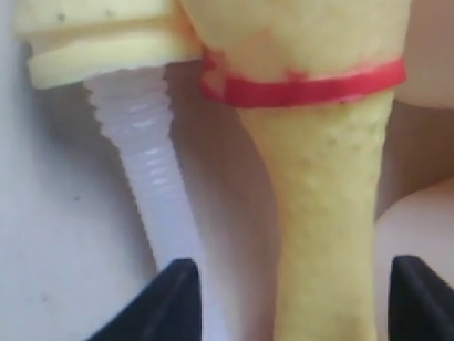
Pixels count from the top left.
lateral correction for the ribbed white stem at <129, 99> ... Left.
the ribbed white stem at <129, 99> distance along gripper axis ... 0.7 inches.
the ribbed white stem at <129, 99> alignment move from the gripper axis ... 1.4 inches to the left, 1.6 inches up.
